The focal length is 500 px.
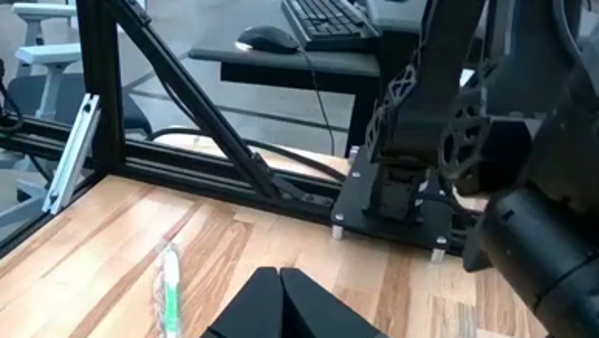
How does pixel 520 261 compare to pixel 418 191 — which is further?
pixel 418 191

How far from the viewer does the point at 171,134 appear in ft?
2.410

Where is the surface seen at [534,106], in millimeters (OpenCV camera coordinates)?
(127, -34, 296)

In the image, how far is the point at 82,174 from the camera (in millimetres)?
623

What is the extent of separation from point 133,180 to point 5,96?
0.863 ft

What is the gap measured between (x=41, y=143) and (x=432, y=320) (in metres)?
0.543

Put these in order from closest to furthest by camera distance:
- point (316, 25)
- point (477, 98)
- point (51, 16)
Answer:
point (477, 98) → point (316, 25) → point (51, 16)

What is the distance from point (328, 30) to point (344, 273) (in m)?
0.630

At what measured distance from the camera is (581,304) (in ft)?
0.729

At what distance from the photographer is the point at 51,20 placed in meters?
1.852

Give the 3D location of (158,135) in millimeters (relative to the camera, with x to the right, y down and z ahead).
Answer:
(-209, -49, 724)

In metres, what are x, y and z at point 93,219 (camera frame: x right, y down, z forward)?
(-0.233, 0.057, 0.539)

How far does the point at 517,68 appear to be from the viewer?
29.8cm

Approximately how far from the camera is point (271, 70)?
0.938 meters

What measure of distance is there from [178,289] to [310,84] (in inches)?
22.61

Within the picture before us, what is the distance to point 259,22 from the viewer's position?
1.125 metres

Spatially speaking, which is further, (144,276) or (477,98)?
(144,276)

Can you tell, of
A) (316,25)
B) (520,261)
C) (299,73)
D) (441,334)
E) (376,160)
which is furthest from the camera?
(316,25)

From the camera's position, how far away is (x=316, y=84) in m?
0.947

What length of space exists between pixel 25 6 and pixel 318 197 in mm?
1566

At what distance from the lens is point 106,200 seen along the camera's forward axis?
57.7 cm

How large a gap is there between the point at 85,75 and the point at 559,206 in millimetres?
516
